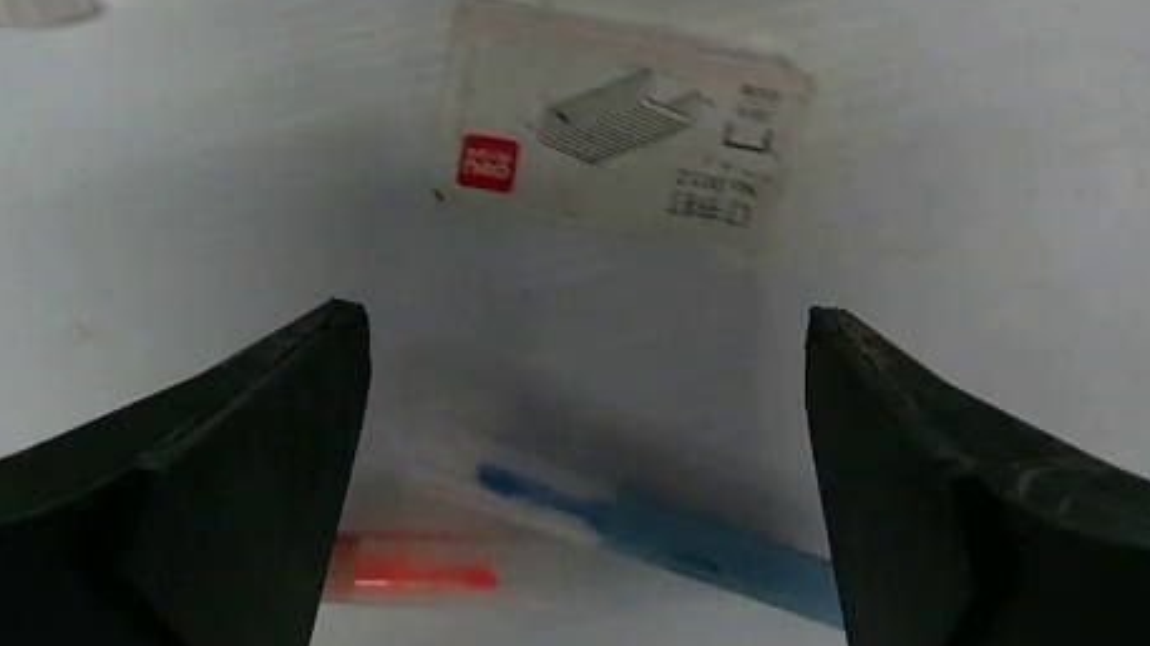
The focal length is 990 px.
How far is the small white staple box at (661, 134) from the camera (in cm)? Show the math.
Physical size ≈ 5.3 cm
Opposite edges: (449, 95), (790, 159)
Size in the image = √((790 - 449)² + (159 - 95)²) = 347 px
Depth = focal length × physical size / size in the image = 990 × 5.3 / 347 = 15.1 cm
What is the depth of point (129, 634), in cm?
8.0
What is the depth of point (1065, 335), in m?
0.185
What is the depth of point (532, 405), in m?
0.181
